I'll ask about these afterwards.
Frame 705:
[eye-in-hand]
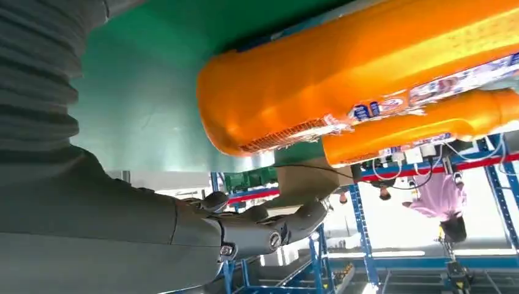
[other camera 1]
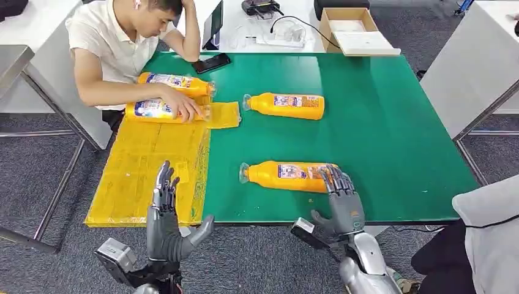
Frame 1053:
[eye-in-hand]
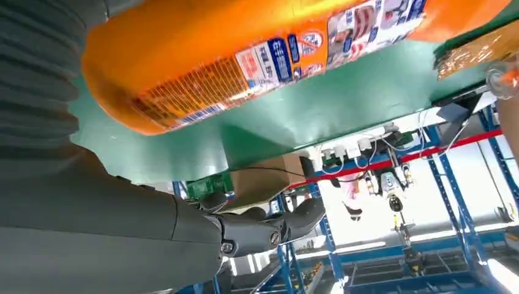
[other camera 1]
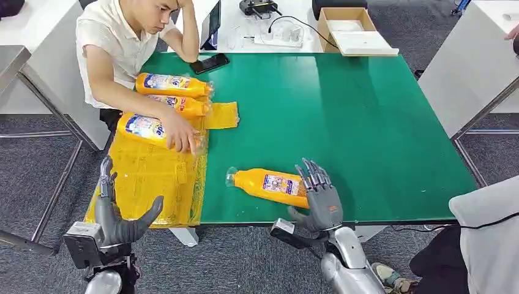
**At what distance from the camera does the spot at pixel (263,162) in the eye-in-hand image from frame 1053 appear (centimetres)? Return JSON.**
{"answer_cm": 89.4}

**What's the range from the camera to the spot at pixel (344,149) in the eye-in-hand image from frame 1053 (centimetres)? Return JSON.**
{"answer_cm": 91.1}

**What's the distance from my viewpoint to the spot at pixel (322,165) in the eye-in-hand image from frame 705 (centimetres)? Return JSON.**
{"answer_cm": 82.7}

